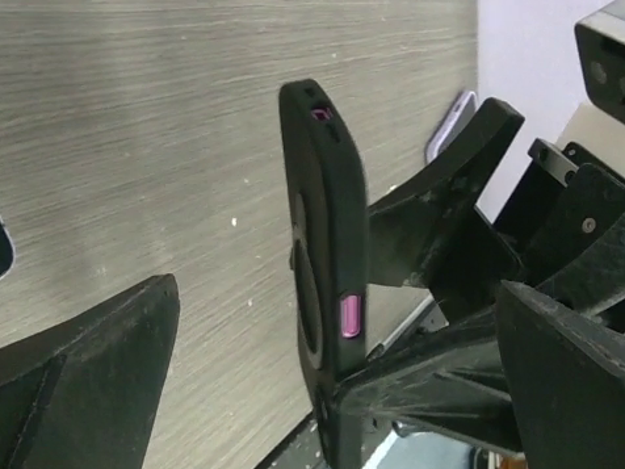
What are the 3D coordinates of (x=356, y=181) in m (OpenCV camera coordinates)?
(0.013, -0.015, 0.161)

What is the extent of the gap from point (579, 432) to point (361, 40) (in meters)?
0.452

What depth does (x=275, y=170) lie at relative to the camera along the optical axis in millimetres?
416

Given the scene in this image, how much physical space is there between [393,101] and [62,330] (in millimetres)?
495

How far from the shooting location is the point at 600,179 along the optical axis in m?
0.207

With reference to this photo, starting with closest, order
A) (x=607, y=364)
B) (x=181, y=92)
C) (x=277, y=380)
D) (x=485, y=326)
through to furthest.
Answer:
(x=607, y=364) → (x=485, y=326) → (x=181, y=92) → (x=277, y=380)

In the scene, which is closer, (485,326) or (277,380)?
(485,326)

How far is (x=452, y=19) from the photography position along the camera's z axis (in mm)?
673

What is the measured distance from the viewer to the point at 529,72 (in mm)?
753

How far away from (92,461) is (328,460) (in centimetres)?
14.0

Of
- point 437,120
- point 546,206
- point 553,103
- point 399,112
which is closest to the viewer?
point 546,206

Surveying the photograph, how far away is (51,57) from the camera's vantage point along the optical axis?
26.7 cm

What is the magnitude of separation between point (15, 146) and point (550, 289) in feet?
0.759

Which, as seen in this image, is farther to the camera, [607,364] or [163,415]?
[163,415]

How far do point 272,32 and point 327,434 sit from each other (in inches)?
11.22

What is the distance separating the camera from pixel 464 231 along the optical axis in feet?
0.887

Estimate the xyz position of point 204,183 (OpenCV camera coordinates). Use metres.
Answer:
(-0.067, -0.032, 0.358)

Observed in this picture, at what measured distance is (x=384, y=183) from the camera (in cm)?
56.2

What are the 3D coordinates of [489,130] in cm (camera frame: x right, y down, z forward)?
(7.9, -4.6, 24.8)

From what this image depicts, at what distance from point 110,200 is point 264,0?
0.179m

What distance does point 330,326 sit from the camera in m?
0.181

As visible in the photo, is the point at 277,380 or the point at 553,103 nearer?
the point at 277,380

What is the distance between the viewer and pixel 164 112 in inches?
12.82
